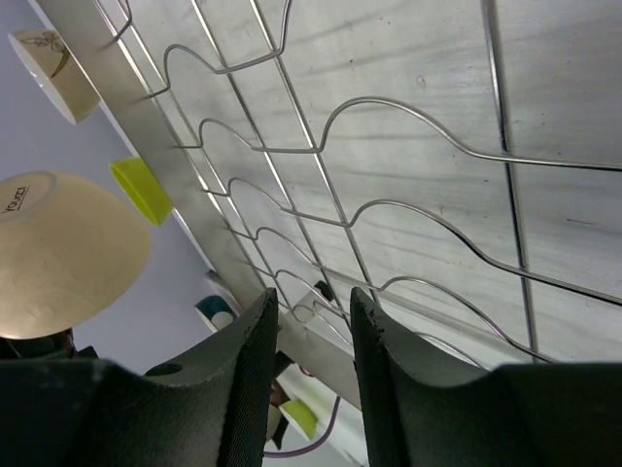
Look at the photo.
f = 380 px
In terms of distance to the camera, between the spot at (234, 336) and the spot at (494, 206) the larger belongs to the spot at (494, 206).
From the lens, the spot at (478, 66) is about 13.2 centimeters away.
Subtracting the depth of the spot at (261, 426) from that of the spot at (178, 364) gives -2.2 centimeters.
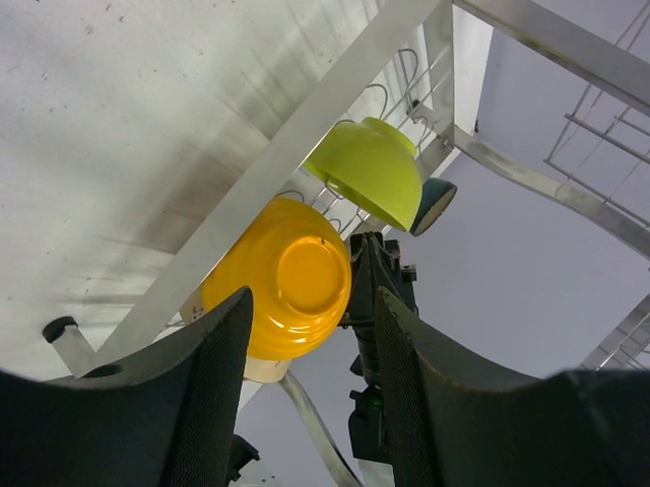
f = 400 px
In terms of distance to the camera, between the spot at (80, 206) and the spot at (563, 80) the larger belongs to the spot at (563, 80).
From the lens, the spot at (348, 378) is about 89.5 centimeters away.
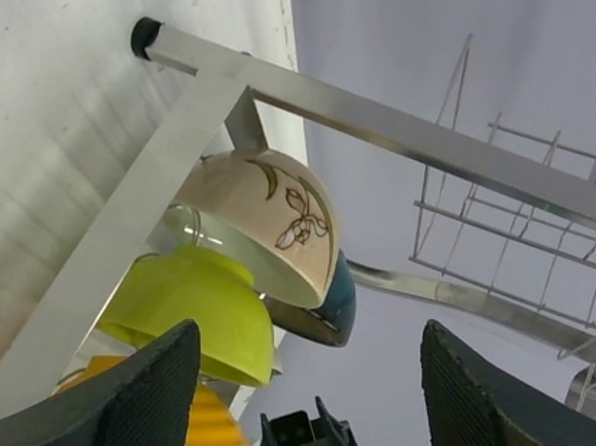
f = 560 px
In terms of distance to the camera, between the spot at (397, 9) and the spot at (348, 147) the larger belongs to the spot at (348, 147).
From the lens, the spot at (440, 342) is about 12.2 centimeters away.
